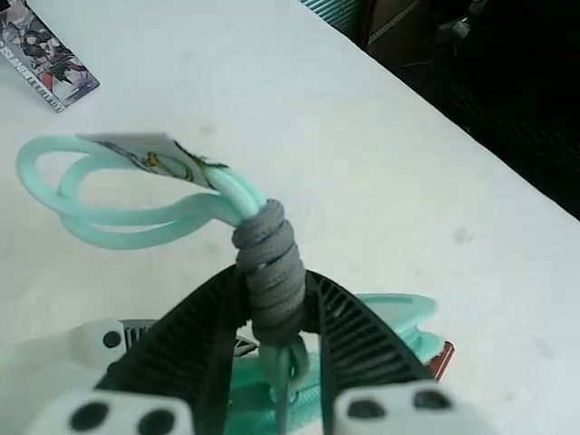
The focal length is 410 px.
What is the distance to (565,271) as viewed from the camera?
35.9 centimetres

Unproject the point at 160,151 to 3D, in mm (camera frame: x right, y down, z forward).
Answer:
(-40, -19, 120)

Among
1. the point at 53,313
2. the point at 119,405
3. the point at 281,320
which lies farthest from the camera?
the point at 53,313

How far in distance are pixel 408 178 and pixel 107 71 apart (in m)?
0.297

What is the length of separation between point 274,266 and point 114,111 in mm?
315

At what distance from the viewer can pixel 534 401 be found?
1.034 ft

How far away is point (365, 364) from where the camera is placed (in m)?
0.090

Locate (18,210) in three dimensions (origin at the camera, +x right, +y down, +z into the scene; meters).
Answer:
(-0.221, -0.006, 0.324)

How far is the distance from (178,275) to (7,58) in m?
0.240

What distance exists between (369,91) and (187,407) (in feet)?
1.247

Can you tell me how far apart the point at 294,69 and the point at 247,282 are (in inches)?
13.12

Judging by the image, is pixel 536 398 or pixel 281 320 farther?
pixel 536 398

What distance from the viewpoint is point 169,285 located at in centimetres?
31.5

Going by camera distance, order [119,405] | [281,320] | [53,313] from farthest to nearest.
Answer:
[53,313], [281,320], [119,405]

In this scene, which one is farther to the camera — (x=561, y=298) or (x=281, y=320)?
(x=561, y=298)

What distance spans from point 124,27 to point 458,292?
0.398 metres

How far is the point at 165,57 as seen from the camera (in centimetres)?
39.6

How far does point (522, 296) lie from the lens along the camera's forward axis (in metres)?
0.346

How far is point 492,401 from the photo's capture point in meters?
0.312

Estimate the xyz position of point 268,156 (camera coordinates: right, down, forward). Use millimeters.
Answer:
(-27, -56, 368)

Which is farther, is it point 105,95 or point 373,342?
point 105,95

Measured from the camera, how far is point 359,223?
0.353 metres

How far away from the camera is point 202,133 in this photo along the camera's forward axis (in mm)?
369
